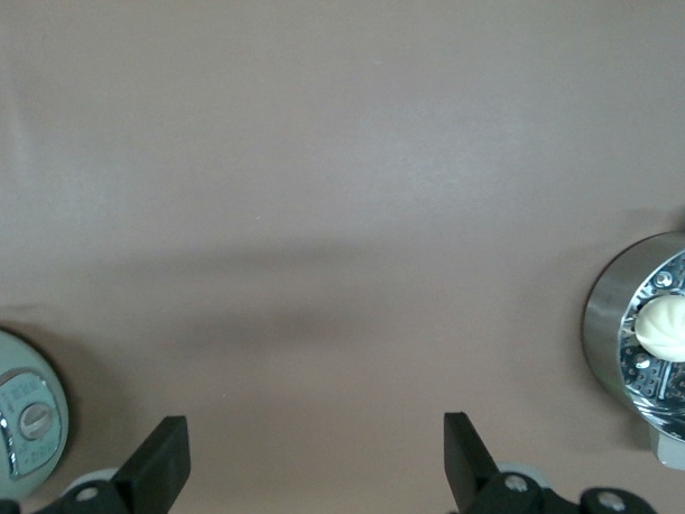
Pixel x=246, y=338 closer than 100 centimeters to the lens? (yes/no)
Yes

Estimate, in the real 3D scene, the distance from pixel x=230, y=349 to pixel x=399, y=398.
About 23.0 centimeters

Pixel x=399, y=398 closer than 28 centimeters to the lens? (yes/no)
No

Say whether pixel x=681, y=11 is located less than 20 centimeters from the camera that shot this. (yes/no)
No

